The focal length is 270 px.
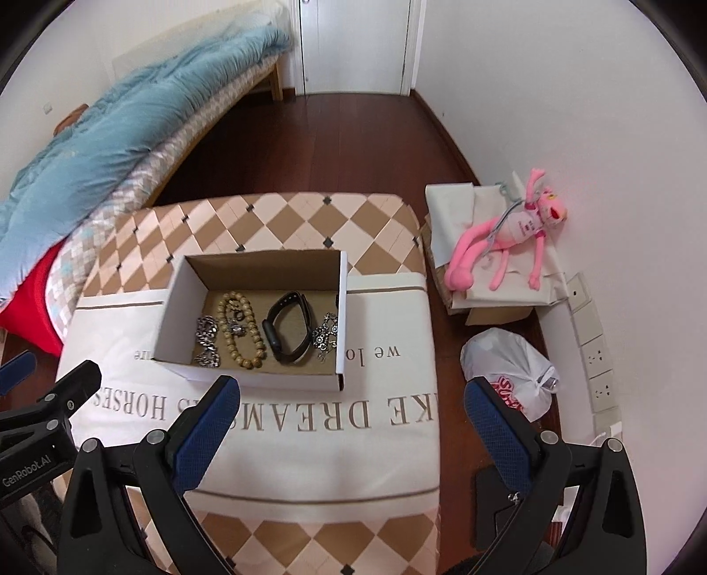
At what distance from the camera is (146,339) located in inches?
10.90

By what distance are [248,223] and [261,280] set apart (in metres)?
0.128

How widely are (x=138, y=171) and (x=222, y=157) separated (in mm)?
917

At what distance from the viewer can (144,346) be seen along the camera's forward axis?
10.72 inches

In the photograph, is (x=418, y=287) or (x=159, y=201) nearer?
(x=418, y=287)

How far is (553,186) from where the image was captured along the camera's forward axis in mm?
561

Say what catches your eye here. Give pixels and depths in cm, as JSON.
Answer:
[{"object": "pink plush toy", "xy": [507, 241], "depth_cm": 65.2}, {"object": "white plastic bag", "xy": [507, 372], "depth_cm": 55.5}]

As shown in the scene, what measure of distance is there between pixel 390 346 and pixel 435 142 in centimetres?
151.2

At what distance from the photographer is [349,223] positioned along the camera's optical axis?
1.213 ft

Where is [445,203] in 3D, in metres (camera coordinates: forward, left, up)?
(0.749, -0.283, 0.293)

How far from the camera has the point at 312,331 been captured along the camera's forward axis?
0.921 ft

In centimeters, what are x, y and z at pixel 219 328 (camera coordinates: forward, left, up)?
(28.7, 15.1, -3.2)

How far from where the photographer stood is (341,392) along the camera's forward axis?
0.259 metres

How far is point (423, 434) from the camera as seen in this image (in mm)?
238

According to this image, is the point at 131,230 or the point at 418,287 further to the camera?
the point at 131,230

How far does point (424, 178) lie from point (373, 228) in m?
0.968

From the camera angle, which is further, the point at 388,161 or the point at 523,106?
the point at 388,161

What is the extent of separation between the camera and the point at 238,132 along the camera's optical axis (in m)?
1.381
